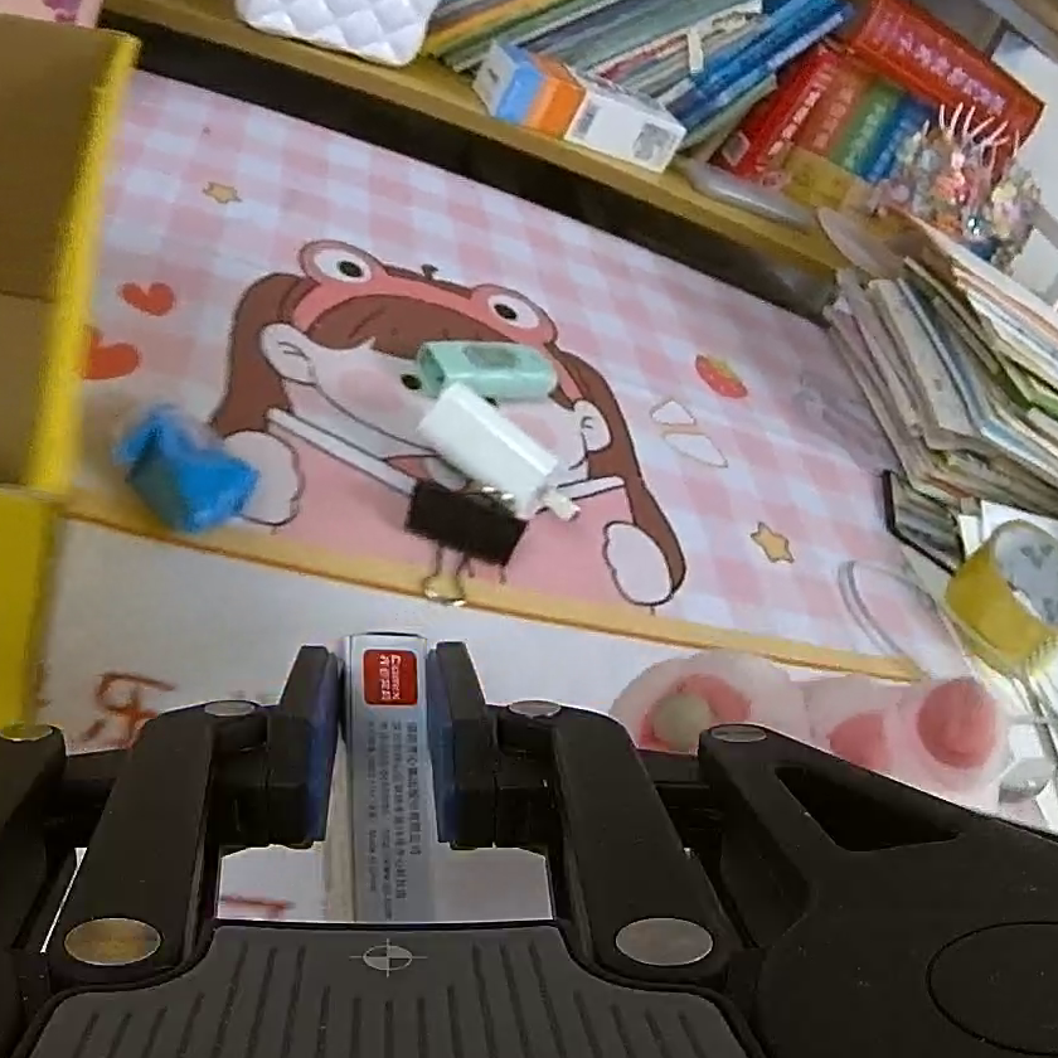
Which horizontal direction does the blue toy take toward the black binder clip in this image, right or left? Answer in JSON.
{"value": "right"}
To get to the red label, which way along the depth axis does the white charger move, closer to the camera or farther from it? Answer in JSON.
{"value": "closer"}
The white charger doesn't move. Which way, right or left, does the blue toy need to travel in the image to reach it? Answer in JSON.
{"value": "right"}
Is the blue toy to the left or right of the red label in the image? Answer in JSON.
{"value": "left"}
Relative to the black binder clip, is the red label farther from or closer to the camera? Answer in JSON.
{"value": "closer"}
